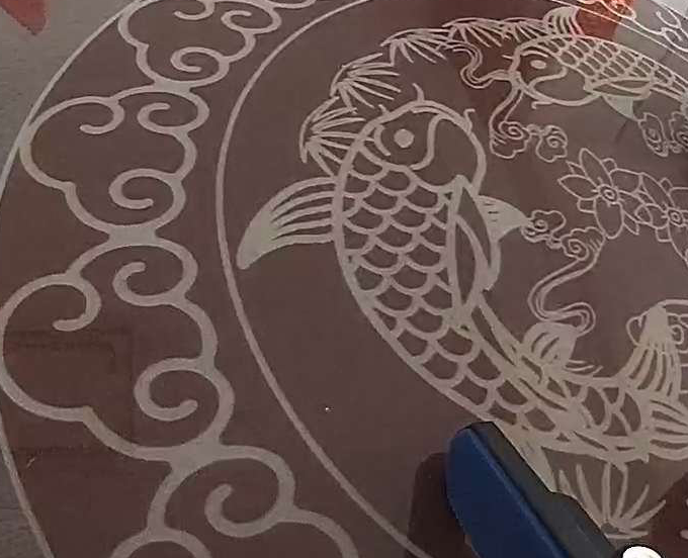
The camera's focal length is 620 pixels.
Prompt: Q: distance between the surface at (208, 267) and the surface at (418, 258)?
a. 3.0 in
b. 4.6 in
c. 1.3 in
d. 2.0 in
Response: d

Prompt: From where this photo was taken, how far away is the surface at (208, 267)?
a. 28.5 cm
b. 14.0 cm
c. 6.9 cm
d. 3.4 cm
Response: b

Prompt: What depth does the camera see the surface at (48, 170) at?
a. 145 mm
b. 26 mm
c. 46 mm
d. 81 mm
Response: a

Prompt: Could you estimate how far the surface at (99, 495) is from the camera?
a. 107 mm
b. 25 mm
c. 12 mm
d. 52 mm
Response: a

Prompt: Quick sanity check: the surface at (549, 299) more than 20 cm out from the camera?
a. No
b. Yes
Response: a

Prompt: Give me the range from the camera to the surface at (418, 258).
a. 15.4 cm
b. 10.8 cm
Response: a

